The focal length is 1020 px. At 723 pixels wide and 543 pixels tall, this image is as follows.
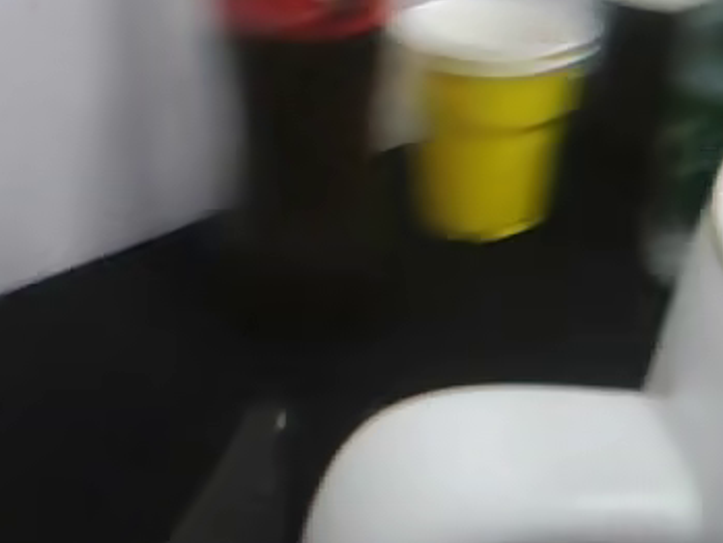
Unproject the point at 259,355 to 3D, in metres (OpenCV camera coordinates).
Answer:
(-0.034, 0.028, 0.341)

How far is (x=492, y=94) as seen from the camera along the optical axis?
381 millimetres

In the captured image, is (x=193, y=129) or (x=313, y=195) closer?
(x=313, y=195)

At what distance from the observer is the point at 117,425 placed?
30.7 centimetres

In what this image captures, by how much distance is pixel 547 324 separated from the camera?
1.205ft

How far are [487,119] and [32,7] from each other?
0.561 ft

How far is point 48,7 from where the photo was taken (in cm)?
34.2

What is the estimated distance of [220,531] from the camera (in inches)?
3.32

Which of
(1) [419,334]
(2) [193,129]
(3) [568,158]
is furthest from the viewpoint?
(3) [568,158]

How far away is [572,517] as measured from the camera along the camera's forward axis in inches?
3.08

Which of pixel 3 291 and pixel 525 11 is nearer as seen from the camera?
pixel 3 291

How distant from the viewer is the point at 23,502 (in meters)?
0.278

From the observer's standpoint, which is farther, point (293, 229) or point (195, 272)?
point (195, 272)

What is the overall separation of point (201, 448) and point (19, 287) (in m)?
0.120

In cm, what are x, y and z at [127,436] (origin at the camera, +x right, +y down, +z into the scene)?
(-6.9, 4.9, 30.2)

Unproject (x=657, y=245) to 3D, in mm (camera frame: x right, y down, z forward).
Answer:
(114, -10, 403)

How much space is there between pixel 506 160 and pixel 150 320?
15.2 cm

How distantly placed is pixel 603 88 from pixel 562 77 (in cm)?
8.9

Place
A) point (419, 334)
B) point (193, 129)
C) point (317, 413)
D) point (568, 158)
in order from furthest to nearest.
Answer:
1. point (568, 158)
2. point (193, 129)
3. point (419, 334)
4. point (317, 413)

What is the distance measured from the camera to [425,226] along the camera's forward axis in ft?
1.408

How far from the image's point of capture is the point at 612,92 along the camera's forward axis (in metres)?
0.466

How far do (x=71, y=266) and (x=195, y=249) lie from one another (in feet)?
0.159

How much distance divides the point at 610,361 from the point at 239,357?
4.86 inches
